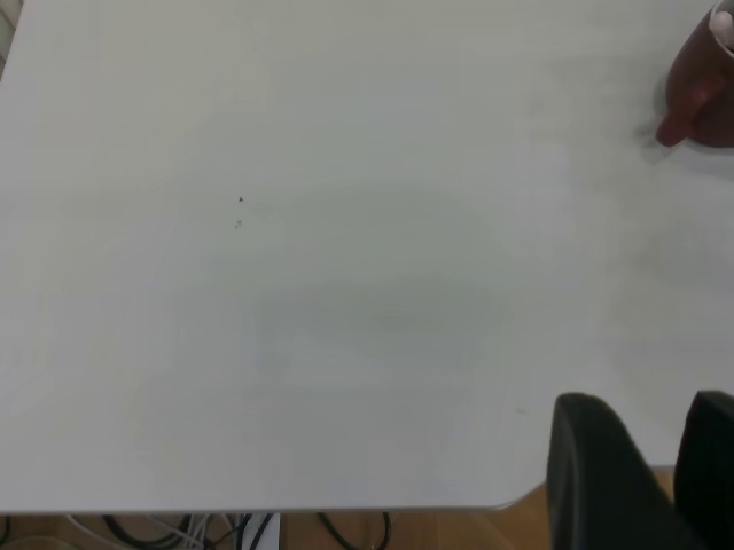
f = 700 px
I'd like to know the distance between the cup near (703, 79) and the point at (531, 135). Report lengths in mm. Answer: approximately 128 mm
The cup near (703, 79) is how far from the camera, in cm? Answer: approximately 49.6 cm
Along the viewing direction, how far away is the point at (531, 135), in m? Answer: approximately 0.566 m
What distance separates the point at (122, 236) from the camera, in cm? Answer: approximately 53.8 cm
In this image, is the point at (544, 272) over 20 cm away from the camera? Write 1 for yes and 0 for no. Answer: 1
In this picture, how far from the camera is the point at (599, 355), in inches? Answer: approximately 19.1 in
